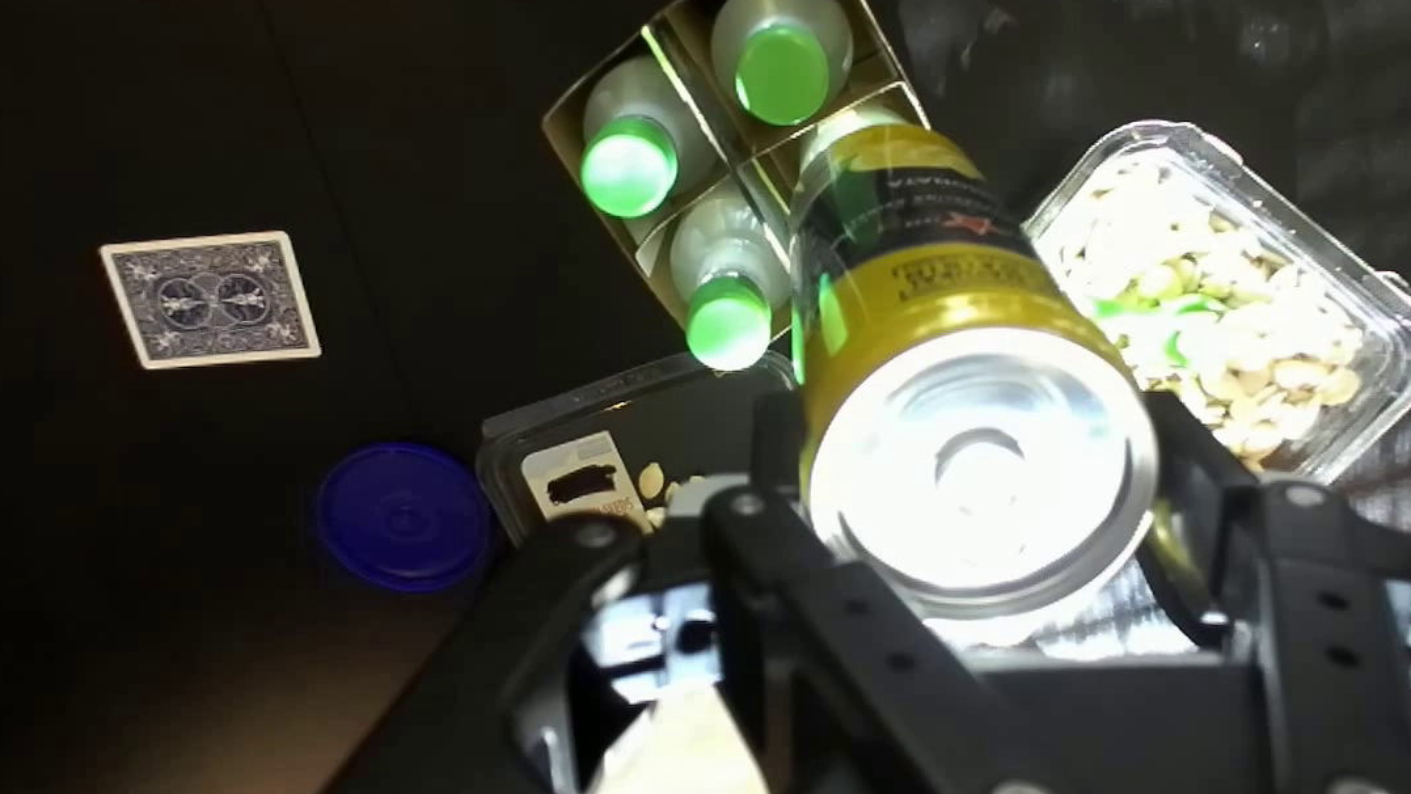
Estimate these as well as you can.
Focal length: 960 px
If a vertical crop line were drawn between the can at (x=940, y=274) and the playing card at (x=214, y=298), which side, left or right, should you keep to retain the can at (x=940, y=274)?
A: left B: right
B
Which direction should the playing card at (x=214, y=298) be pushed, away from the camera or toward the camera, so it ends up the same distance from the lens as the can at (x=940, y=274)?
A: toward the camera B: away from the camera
A
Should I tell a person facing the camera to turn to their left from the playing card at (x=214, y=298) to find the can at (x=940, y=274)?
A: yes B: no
A
